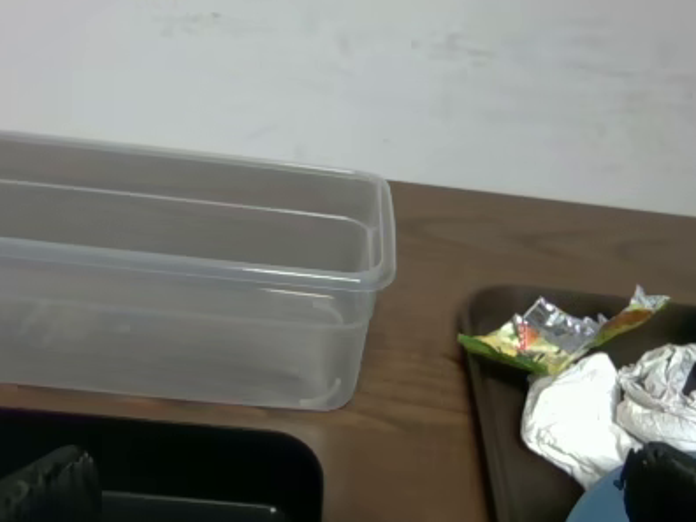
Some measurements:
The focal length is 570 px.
From the camera's view, which side of the white tissue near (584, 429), right or left, is nearer to the gripper?
[A] right
[B] left

B

After flipping this image so top swaps with bottom, is the white tissue on the left or right?
[A] left
[B] right

B

